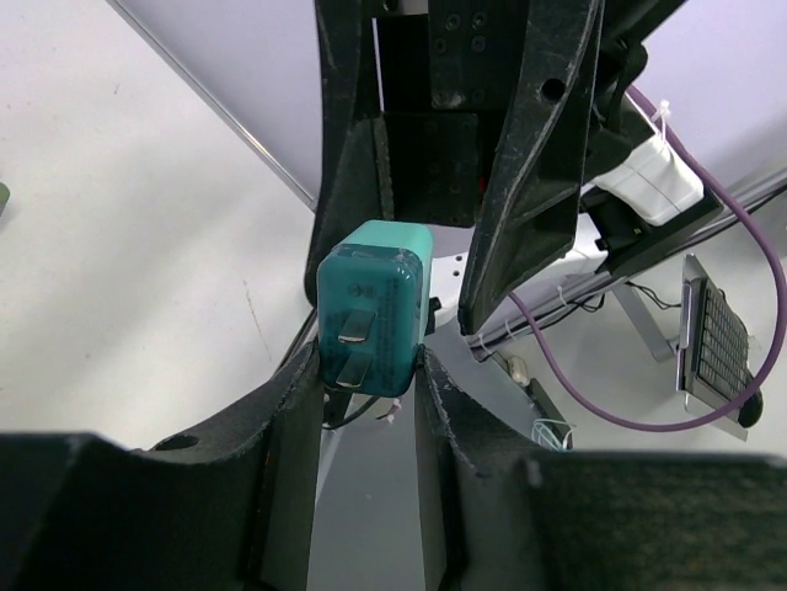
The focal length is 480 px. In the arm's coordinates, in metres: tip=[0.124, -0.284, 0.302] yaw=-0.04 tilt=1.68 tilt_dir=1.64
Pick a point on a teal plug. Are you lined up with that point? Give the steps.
Teal plug: pixel (373, 277)
Going straight down, the gripper lands at: (41, 582)
Offset right in the picture: about -0.024 m (measured parallel to the ground, though from here the point appears right of the landing spot)
Offset up in the picture: about -0.005 m (measured parallel to the ground, though from here the point appears above the landing spot)
Picture right, in the arm's axes = (cos(yaw), sin(yaw)) = (cos(-0.04), sin(-0.04)) = (0.999, -0.040)
Picture up, in the arm's axes = (-sin(yaw), cos(yaw)) = (0.040, 0.999)
Move = offset right * picture right + offset up * picture up = -0.024 * (0.999, -0.040) + (-0.005) * (0.040, 0.999) = (-0.024, -0.004) m
Target = tip + move = (0.124, -0.284) + (-0.024, -0.004) = (0.100, -0.288) m
Distance to move = sqrt((-0.024)^2 + (-0.004)^2) = 0.024 m
Lined up (within 0.02 m)? 0.024 >= 0.02, so no
